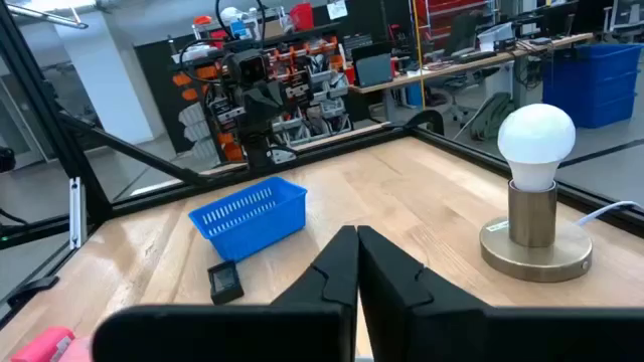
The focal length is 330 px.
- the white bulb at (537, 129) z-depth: 27.0 cm.
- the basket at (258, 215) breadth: 13.8 cm.
